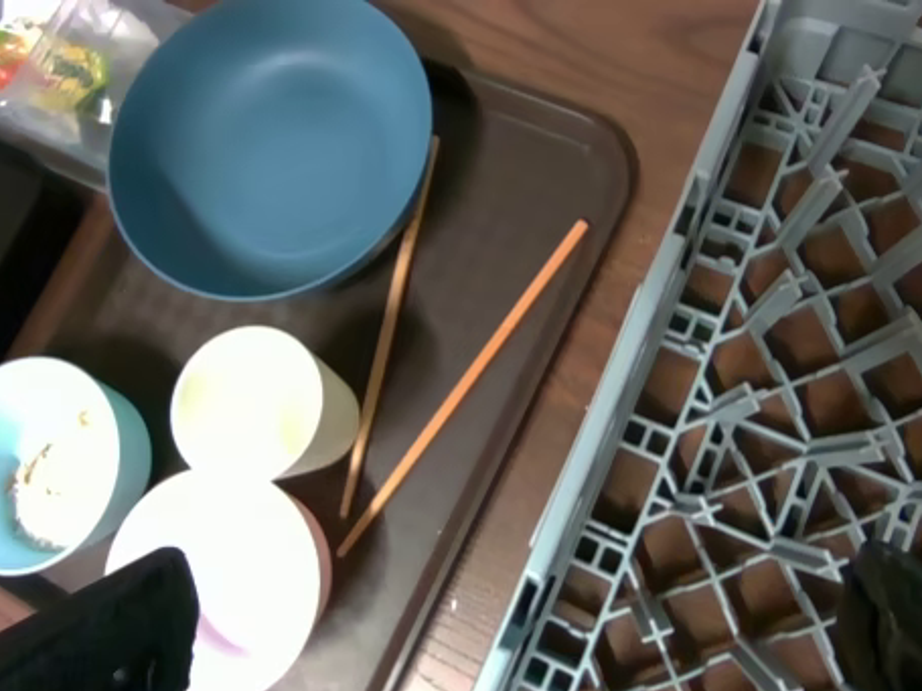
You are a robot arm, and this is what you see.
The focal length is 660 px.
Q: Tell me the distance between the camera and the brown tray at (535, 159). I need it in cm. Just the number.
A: 41.2
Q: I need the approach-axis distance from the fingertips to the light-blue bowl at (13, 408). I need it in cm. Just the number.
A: 27.2
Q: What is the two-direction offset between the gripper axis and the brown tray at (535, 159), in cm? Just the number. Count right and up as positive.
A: [1.4, 1.6]
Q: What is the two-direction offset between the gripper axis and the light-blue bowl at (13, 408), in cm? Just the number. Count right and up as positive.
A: [-30.1, -11.8]
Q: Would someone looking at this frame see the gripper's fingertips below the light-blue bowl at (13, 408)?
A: yes
